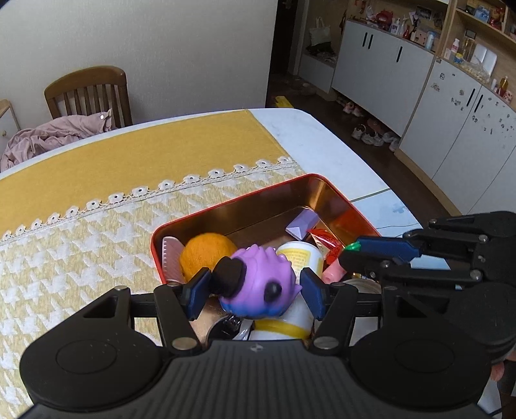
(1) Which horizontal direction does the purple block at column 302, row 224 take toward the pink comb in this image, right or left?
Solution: Left.
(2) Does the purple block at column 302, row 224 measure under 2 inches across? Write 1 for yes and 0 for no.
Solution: 1
